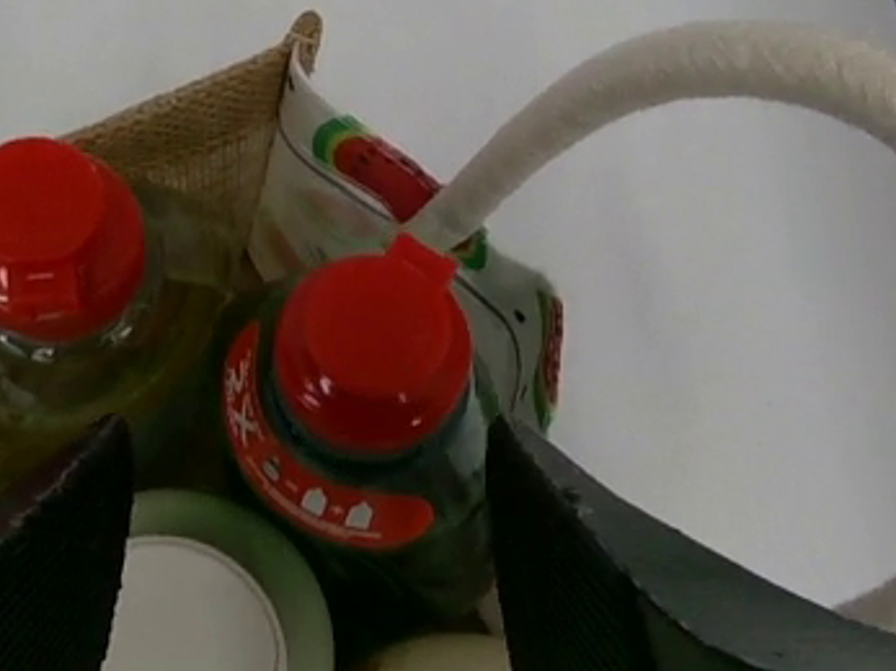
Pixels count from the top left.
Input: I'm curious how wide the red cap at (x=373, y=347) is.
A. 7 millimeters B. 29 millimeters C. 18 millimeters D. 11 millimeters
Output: B
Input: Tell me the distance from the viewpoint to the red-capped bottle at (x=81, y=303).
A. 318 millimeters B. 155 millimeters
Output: B
